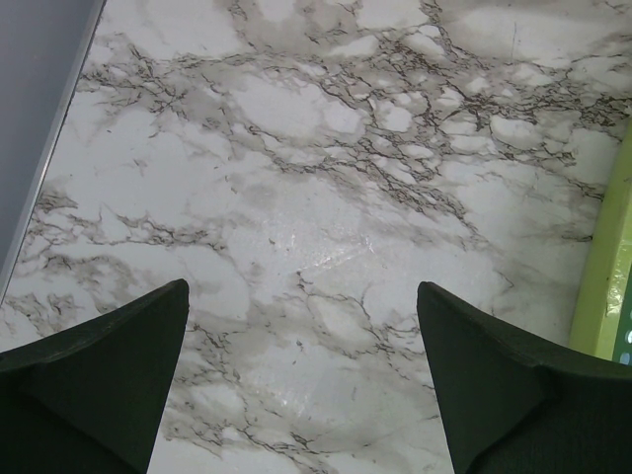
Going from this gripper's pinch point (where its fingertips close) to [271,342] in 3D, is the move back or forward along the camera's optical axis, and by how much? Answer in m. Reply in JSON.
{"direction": "forward", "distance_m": 0.148}

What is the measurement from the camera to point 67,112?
0.35m

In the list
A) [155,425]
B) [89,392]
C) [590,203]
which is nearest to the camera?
[89,392]

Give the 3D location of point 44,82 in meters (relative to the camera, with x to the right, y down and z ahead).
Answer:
(-0.260, -0.151, 0.363)

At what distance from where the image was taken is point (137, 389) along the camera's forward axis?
0.351 feet

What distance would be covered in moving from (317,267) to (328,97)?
141 millimetres

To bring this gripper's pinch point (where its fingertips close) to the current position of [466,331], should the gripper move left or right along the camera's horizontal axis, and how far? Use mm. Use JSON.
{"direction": "right", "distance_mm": 45}

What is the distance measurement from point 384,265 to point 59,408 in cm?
24.2

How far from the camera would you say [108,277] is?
322mm

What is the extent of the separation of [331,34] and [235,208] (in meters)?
0.17

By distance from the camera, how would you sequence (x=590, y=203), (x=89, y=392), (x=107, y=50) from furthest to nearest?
1. (x=107, y=50)
2. (x=590, y=203)
3. (x=89, y=392)

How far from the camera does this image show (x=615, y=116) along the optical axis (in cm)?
28.8

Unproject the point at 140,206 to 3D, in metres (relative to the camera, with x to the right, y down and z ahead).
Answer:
(-0.152, -0.030, 0.328)

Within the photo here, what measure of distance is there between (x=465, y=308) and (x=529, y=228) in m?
0.21

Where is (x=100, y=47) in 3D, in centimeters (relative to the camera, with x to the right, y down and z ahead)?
(-20.4, -18.1, 35.7)

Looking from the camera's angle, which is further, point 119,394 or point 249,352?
point 249,352

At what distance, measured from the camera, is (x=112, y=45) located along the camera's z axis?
35.5 cm

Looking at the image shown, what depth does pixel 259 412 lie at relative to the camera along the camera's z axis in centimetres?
29.1

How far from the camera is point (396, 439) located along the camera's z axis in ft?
0.91

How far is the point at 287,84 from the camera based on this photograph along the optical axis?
12.86 inches

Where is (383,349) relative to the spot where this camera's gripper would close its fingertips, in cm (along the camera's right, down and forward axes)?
(5.4, 6.1, 13.7)

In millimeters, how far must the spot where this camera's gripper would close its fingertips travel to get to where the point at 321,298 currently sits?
150

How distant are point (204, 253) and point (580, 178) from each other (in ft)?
0.97

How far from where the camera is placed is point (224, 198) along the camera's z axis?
1.047 feet

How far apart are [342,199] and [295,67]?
0.404ft

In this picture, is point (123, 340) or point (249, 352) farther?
point (249, 352)

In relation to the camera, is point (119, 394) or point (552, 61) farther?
point (552, 61)
